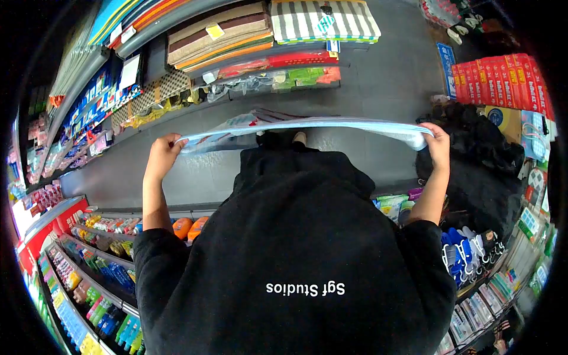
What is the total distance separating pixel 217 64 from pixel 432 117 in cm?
170.2

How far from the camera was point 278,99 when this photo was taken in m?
1.13

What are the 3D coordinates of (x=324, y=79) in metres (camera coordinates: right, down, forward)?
(0.236, -0.613, 0.933)

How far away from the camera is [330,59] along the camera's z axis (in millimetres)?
654

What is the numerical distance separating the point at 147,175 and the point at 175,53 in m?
0.41

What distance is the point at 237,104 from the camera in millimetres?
1131

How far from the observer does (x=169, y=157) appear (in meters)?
0.33

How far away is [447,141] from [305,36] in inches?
20.04

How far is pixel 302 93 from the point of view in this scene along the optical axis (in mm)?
1092

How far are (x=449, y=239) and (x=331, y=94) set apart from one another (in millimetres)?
1180

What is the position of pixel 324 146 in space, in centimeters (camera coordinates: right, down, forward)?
(28.5, -25.9, 126.7)

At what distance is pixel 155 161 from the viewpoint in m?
0.31

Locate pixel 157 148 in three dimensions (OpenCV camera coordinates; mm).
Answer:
(-275, -74, 318)

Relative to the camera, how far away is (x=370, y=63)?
41.19 inches

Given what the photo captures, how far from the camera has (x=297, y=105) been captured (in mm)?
1201

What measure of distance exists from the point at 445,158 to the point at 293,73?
0.85m

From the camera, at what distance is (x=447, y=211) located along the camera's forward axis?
43.29 inches
